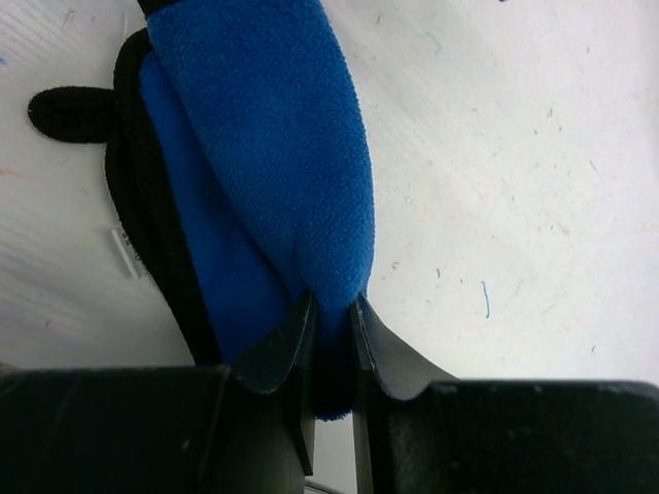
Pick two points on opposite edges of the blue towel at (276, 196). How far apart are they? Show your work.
Actual span ≈ 7.3 cm
Opposite edges: (183, 225), (369, 169)
Span in the image = √((369 - 183)² + (225 - 169)²) = 194 px
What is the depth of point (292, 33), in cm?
13.7
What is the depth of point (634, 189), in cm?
33.2
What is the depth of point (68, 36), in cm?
13.9
